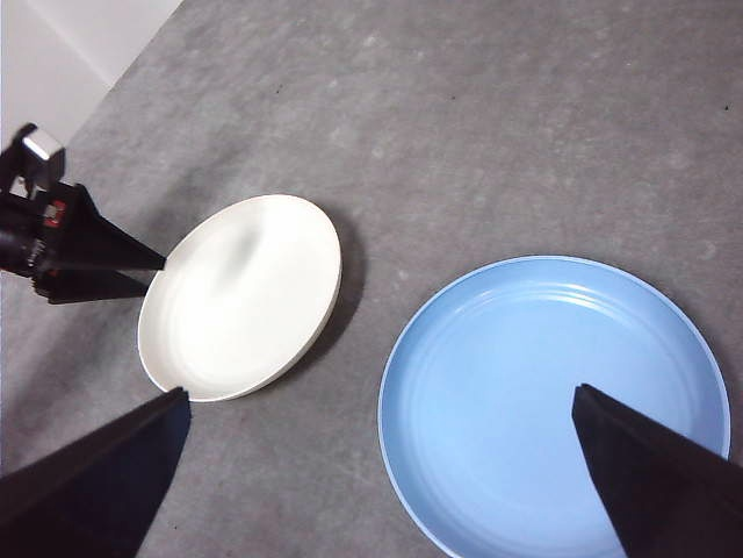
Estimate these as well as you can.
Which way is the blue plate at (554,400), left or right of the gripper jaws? To bring the tool in line with the blue plate at (554,400), nudge it right.
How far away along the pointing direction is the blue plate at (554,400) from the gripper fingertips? Looking down the gripper's axis, the fingertips are behind the blue plate at (554,400) by 17.5 centimeters.
